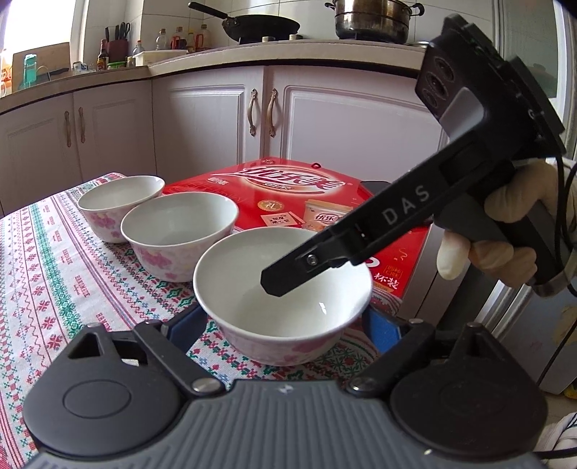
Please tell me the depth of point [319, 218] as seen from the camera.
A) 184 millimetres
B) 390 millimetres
B

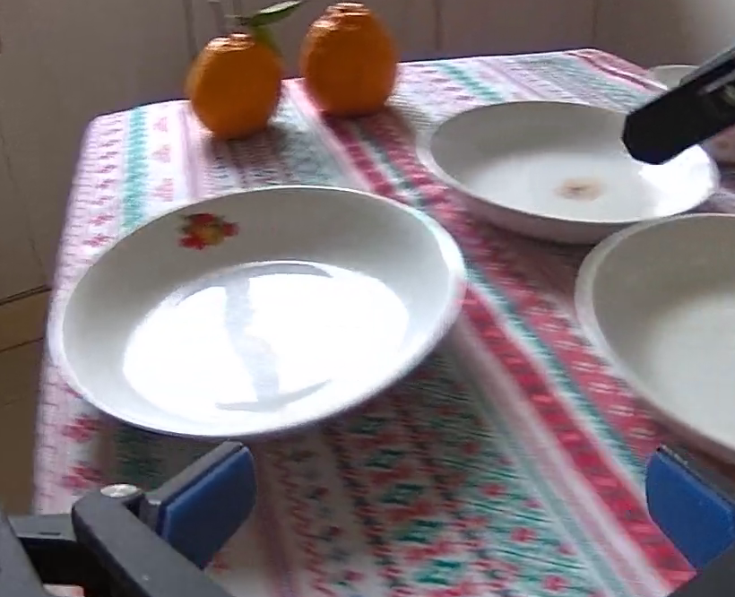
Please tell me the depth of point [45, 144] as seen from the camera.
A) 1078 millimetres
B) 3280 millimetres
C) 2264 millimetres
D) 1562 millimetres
A

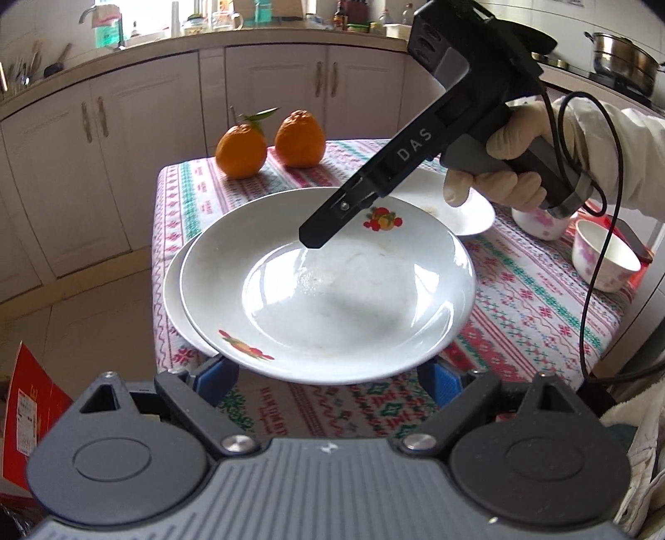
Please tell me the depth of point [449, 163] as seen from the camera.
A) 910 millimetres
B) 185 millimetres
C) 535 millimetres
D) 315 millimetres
B

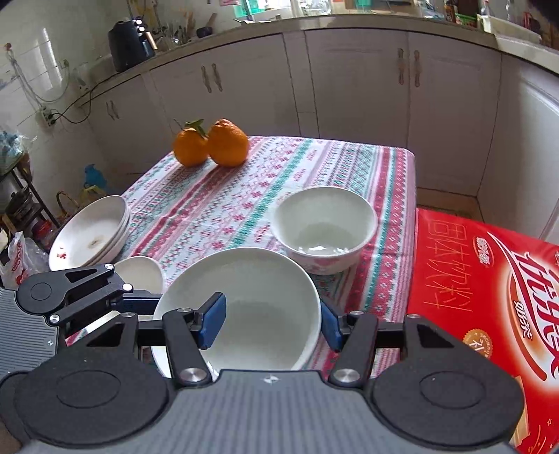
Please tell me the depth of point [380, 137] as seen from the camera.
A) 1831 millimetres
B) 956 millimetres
B

